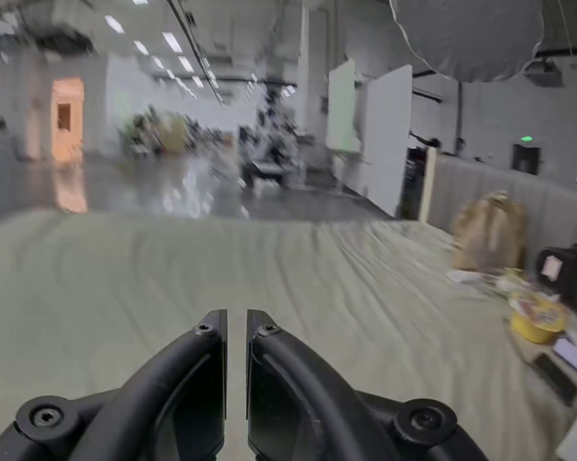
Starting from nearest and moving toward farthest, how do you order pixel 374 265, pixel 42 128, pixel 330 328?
pixel 330 328, pixel 374 265, pixel 42 128

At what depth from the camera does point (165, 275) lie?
1.914 ft

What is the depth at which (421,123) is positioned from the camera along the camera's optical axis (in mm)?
7722

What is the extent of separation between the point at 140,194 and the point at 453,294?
139.86 inches

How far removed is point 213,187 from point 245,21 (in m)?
5.288

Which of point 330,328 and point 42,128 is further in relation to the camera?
point 42,128

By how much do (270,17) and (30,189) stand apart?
6894 millimetres

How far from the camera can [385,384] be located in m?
0.372

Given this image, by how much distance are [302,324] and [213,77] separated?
7361 millimetres

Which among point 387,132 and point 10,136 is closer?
point 387,132

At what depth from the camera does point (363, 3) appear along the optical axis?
517.5 cm

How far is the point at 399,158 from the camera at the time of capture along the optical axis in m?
2.781

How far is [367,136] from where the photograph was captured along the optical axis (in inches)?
142.60

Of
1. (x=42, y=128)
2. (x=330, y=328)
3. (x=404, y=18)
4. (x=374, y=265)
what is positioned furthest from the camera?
(x=42, y=128)

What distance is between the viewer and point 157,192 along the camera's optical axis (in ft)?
10.841

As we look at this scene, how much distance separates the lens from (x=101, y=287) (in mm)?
472

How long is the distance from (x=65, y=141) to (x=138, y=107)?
2.254 metres

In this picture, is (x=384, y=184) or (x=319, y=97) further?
(x=319, y=97)

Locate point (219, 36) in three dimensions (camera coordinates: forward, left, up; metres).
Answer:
(5.772, 1.727, 5.462)

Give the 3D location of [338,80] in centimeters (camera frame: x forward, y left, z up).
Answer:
(398.0, -96.2, 253.2)

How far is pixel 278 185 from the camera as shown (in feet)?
11.894

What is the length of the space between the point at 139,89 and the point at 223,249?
709.9cm

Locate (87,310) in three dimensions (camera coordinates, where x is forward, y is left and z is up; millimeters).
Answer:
(395, 383, -174)
